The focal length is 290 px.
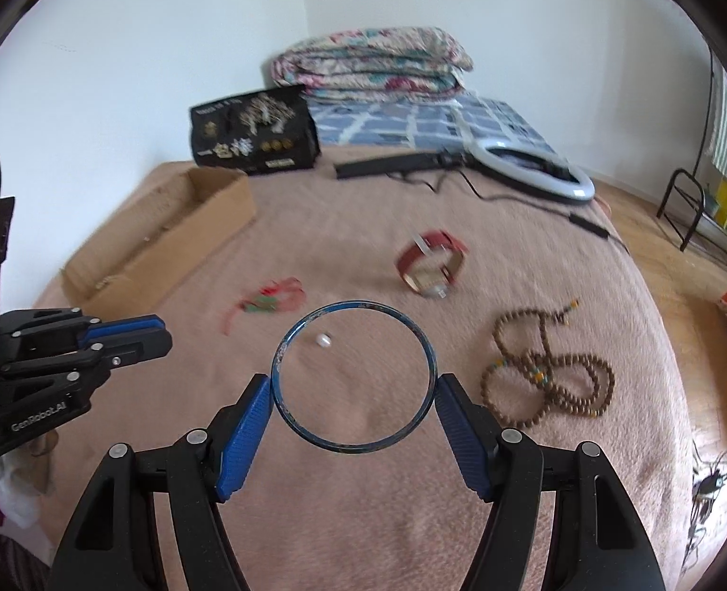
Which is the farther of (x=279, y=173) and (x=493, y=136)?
(x=493, y=136)

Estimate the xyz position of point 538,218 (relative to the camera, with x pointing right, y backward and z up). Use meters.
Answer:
(0.236, -0.334, 0.105)

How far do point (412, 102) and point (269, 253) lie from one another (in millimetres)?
941

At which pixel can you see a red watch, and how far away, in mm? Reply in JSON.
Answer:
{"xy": [432, 266], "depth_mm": 275}

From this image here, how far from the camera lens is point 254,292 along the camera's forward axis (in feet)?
0.860

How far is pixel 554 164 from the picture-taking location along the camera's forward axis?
1.436 feet

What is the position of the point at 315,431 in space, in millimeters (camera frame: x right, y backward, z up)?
(-31, -175, -89)

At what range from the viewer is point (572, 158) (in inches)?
47.76

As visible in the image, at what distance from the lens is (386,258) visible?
286 millimetres

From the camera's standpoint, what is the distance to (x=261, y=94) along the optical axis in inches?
14.58

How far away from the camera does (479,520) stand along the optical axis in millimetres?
127

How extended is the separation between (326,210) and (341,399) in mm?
246

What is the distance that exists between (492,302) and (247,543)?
26.4cm

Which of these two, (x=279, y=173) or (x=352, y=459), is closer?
(x=352, y=459)

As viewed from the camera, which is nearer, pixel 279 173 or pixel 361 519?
pixel 361 519

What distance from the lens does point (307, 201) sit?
1.236 feet

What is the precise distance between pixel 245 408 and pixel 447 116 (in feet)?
3.087

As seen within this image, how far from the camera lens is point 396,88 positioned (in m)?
0.871

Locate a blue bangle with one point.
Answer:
(284, 352)
